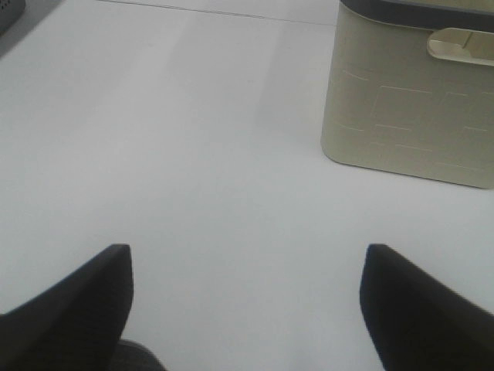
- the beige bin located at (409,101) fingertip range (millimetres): 315
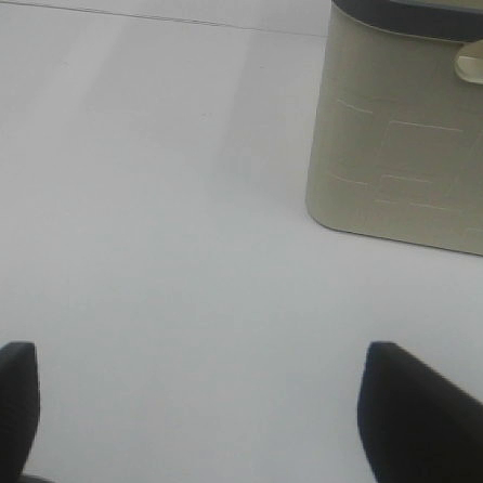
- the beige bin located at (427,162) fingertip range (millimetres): 328
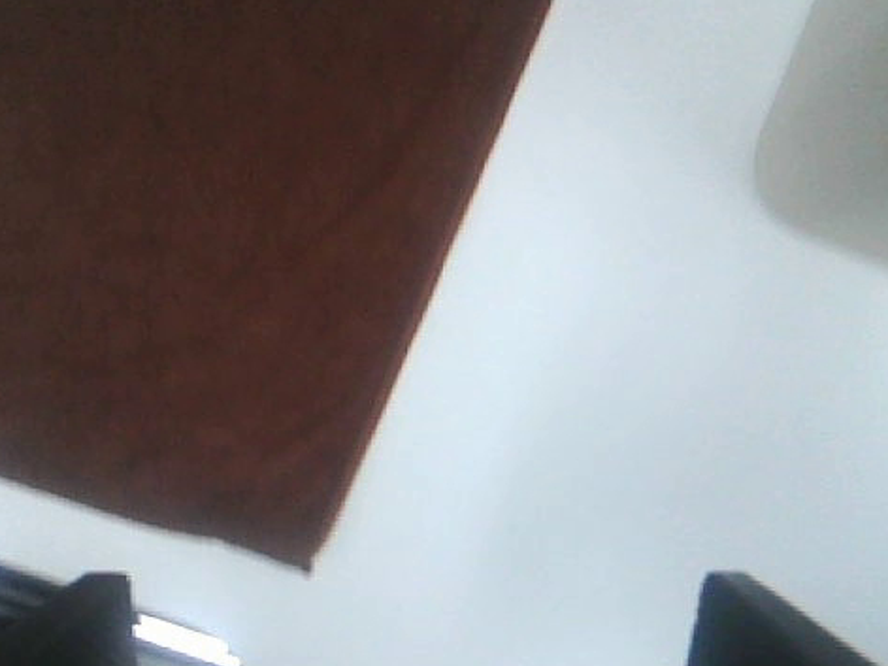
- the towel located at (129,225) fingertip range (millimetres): 308
